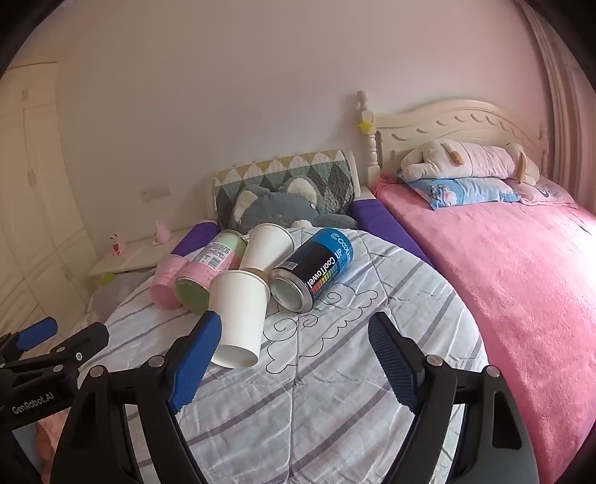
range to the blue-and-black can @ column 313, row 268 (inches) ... 10
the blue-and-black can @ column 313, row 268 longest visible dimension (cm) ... 12
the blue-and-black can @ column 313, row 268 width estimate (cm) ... 6
